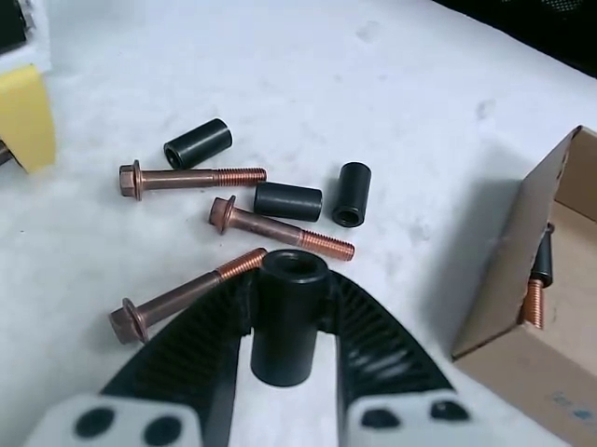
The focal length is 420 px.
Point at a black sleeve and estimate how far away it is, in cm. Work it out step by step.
Position in the image: (286, 326)
Edge pixels: (285, 386), (299, 252)
Size in pixels = √((299 - 285)² + (386 - 252)²) = 135 px
True size ≈ 4.3 cm
Depth = focal length · true size / size in pixels = 420 · 4.3 / 135 = 13.4 cm
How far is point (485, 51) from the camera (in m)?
0.355
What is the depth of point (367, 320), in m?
0.106
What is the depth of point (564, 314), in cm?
22.1
